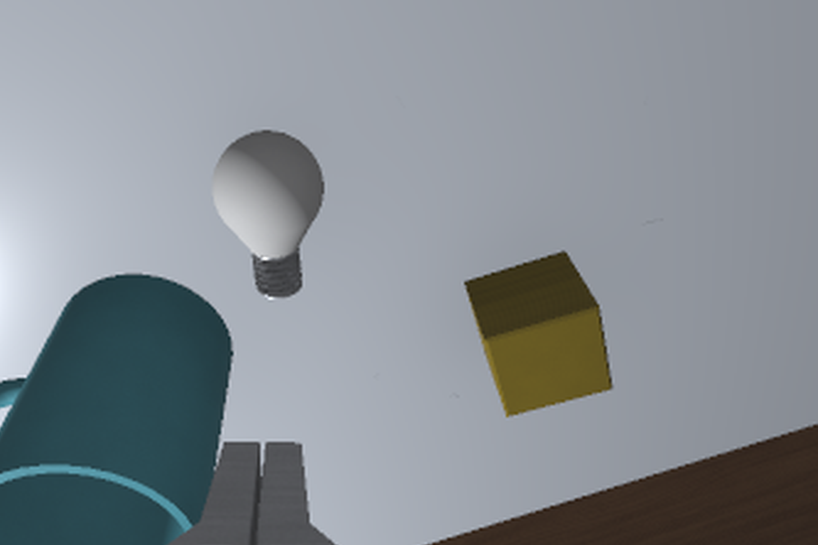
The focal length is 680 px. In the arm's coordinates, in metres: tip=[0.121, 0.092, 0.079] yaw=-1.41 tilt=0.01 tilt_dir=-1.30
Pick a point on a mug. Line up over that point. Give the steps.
Mug: at (87, 416)
Spot straight below the gripper: (280, 249)
Gap right in the image: about -0.054 m
Gap up in the image: about -0.028 m
Image right, in the arm's axes = (cos(yaw), sin(yaw)) = (cos(-1.41), sin(-1.41)) = (0.160, -0.987)
Image up, in the arm's axes = (-sin(yaw), cos(yaw)) = (0.987, 0.160)
Move = gap right * image right + gap up * image up = -0.054 * (0.160, -0.987) + (-0.028) * (0.987, 0.160) = (-0.036, 0.049) m
Target = tip + move = (0.121, 0.092) + (-0.036, 0.049) = (0.085, 0.141) m
Length of the move = sqrt((-0.036)^2 + 0.049^2) = 0.061 m
Already lined up (within 0.02 m)? 0.061 >= 0.02, so no
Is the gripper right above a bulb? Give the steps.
Bulb: at (268, 204)
Spot straight below the gripper: (280, 249)
Gap right in the image: about -0.003 m
Gap up in the image: about 0.020 m
Image right, in the arm's axes = (cos(yaw), sin(yaw)) = (cos(-1.41), sin(-1.41)) = (0.160, -0.987)
Image up, in the arm's axes = (-sin(yaw), cos(yaw)) = (0.987, 0.160)
Move = gap right * image right + gap up * image up = -0.003 * (0.160, -0.987) + 0.020 * (0.987, 0.160) = (0.019, 0.006) m
Target = tip + move = (0.121, 0.092) + (0.019, 0.006) = (0.140, 0.098) m
Length of the move = sqrt(0.019^2 + 0.006^2) = 0.01992 m
Lined up (within 0.02 m)? 0.01992 < 0.02, so yes
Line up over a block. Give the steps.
Block: at (541, 335)
Spot straight below the gripper: (280, 249)
Gap right in the image: about 0.089 m
Gap up in the image: about -0.027 m
Image right, in the arm's axes = (cos(yaw), sin(yaw)) = (cos(-1.41), sin(-1.41)) = (0.160, -0.987)
Image up, in the arm's axes = (-sin(yaw), cos(yaw)) = (0.987, 0.160)
Move = gap right * image right + gap up * image up = 0.089 * (0.160, -0.987) + (-0.027) * (0.987, 0.160) = (-0.012, -0.092) m
Target = tip + move = (0.121, 0.092) + (-0.012, -0.092) = (0.109, 0.000) m
Length of the move = sqrt((-0.012)^2 + (-0.092)^2) = 0.093 m
Already lined up (within 0.02 m)? 0.093 >= 0.02, so no
